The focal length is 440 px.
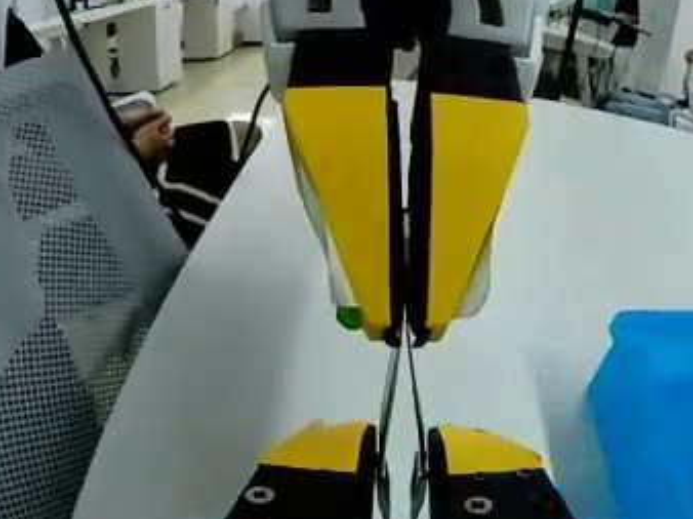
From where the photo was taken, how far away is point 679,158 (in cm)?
50.0

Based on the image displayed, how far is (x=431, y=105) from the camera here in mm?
90

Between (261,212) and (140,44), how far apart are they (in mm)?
3207

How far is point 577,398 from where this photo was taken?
0.654 ft

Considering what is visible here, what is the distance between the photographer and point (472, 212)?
0.278 feet

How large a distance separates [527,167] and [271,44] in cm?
39.2

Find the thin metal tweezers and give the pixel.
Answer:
(417, 405)

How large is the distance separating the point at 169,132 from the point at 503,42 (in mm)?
840

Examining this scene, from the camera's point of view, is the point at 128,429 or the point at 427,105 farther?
the point at 128,429

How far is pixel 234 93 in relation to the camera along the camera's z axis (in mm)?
2828

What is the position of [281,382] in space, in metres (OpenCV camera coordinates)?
(-0.034, 0.062, 0.211)

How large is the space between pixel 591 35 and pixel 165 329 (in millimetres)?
2296

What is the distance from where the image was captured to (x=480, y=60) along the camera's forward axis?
0.094 m

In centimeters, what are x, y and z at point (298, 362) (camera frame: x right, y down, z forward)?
(-2.6, 5.4, 22.2)

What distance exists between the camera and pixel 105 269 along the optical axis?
23.8 cm

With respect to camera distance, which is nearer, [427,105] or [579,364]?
[427,105]

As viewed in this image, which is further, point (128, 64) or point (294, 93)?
point (128, 64)

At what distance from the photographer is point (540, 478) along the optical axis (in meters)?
0.076
